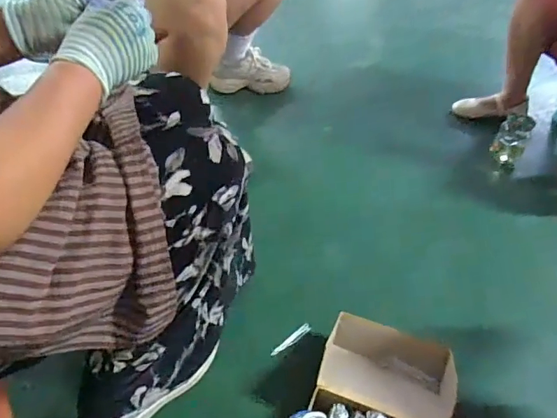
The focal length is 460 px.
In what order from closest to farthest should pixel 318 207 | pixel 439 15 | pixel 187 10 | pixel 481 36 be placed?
pixel 187 10 < pixel 318 207 < pixel 481 36 < pixel 439 15

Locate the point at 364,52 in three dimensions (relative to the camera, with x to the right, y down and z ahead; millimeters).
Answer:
(377, -687, 2019)

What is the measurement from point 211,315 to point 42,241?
1.156 ft

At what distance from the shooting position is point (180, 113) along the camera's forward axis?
2.421ft

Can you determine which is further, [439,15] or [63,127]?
[439,15]

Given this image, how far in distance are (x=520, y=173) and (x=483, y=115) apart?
0.265 m

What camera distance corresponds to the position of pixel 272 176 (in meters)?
1.117

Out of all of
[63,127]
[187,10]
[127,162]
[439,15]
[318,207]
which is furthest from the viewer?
[439,15]

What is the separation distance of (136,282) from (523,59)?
3.898 ft

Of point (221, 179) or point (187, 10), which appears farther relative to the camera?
point (187, 10)

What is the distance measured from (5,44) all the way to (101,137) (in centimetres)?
16.8

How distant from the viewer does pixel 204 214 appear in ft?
2.188

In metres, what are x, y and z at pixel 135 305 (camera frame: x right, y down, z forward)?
(-0.187, 0.126, 0.601)

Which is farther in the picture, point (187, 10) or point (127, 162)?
point (187, 10)

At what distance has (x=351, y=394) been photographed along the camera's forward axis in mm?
713

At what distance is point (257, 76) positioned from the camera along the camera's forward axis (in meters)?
1.466

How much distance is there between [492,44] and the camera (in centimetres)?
218.2

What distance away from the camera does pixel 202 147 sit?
67.3 cm

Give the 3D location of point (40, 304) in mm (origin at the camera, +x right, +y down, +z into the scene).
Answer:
(-265, 106, 513)

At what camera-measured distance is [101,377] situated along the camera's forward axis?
0.667 m

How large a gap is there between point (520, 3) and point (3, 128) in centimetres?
124.4

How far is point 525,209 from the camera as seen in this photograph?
1197 mm

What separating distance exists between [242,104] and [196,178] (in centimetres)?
91.1
